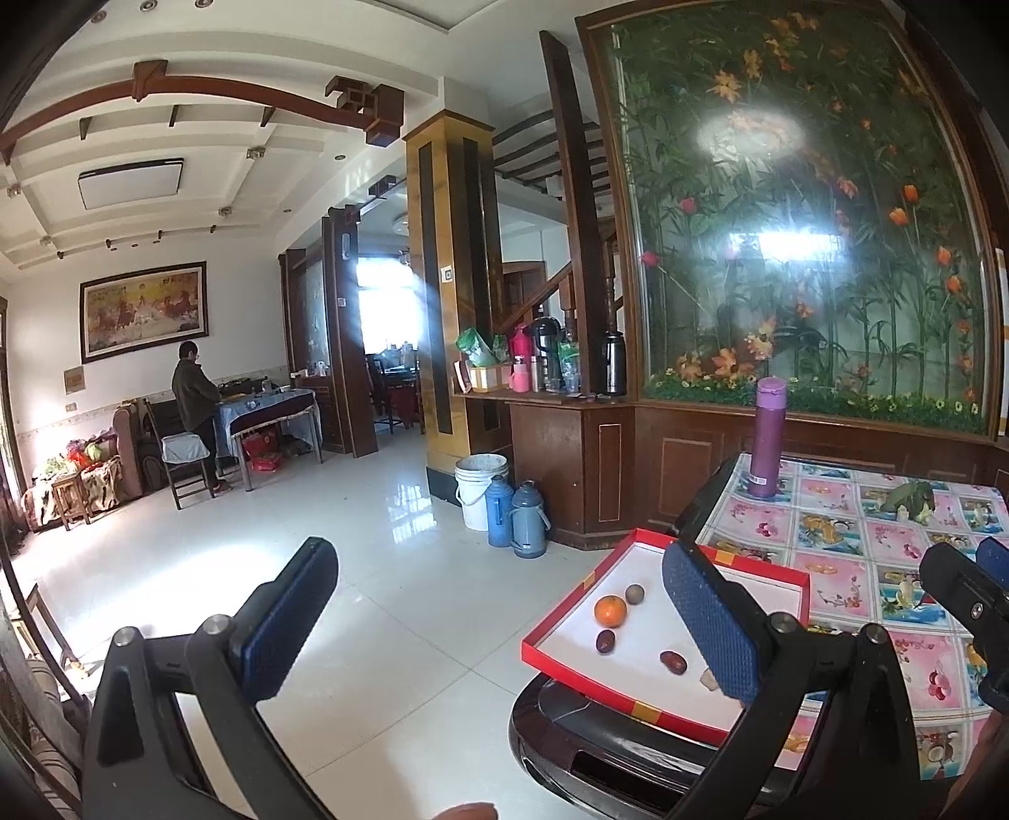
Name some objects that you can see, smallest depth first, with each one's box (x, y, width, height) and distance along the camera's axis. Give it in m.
brown round nut: [660, 650, 27, 26], 0.285 m
brown round nut: [595, 630, 20, 25], 0.322 m
orange fruit: [593, 595, 34, 33], 0.351 m
purple bottle: [748, 377, 39, 121], 0.573 m
black thermos: [602, 331, 25, 65], 1.729 m
blue thermos: [511, 481, 40, 78], 1.769 m
blue thermos: [485, 476, 30, 72], 1.868 m
pink bottle: [510, 355, 21, 38], 1.990 m
white bucket: [455, 454, 53, 78], 2.016 m
pink bottle: [510, 324, 23, 41], 2.120 m
wooden chair: [143, 399, 73, 111], 2.248 m
wooden chair: [366, 355, 39, 80], 4.512 m

